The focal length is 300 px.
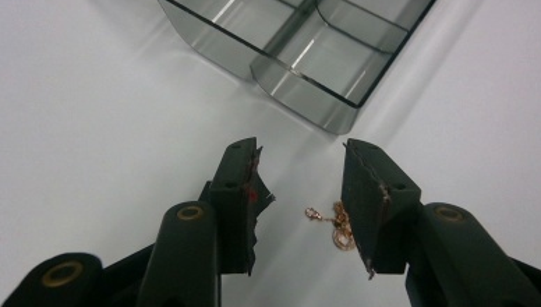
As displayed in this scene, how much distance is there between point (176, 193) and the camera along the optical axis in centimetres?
17.1

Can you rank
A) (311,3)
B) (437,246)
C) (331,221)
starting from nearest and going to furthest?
1. (437,246)
2. (331,221)
3. (311,3)

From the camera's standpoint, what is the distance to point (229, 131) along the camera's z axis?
7.03 inches

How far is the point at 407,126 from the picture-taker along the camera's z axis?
169mm

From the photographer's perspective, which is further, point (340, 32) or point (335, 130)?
point (340, 32)

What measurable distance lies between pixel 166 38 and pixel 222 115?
0.230 feet

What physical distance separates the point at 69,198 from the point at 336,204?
0.154m

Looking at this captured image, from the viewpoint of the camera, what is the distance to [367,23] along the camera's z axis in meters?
0.188

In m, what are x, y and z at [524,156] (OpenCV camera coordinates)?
(0.135, 0.002, 0.158)

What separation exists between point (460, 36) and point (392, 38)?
0.042 m

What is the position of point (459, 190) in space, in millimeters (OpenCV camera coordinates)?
(99, 19, 157)

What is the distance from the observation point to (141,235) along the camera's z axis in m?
0.166

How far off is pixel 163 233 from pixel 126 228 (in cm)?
12.1

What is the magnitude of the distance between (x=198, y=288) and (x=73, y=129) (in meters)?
0.182

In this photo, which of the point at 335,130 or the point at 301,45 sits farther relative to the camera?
the point at 301,45

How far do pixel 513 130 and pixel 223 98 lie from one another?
0.539 ft

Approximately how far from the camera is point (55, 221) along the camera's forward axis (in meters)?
0.173

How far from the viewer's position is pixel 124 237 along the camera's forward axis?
166 millimetres

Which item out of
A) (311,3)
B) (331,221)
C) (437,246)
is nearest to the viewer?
(437,246)

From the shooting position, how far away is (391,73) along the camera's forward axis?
0.179 meters

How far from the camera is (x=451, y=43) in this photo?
18.1cm

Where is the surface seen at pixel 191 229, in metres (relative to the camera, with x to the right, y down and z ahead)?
(-0.017, 0.017, 0.066)

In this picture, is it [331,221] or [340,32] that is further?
[340,32]
